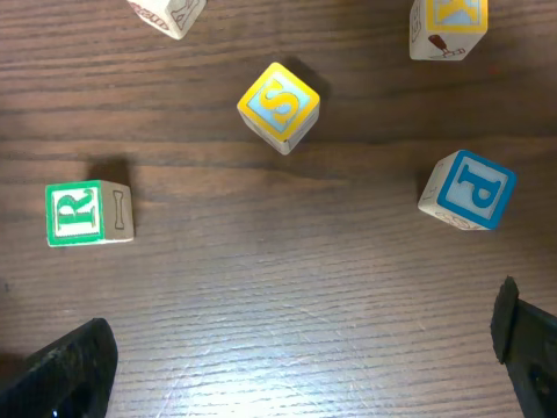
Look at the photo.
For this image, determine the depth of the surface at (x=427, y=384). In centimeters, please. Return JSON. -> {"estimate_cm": 19.5}
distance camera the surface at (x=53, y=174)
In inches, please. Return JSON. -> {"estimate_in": 8.6}
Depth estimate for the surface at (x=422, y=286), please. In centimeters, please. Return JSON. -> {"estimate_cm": 19.9}
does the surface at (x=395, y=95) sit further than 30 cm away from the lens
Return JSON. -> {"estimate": false}
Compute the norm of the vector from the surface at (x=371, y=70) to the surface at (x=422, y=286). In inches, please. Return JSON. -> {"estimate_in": 4.8}
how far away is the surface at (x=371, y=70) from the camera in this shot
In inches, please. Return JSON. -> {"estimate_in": 8.2}
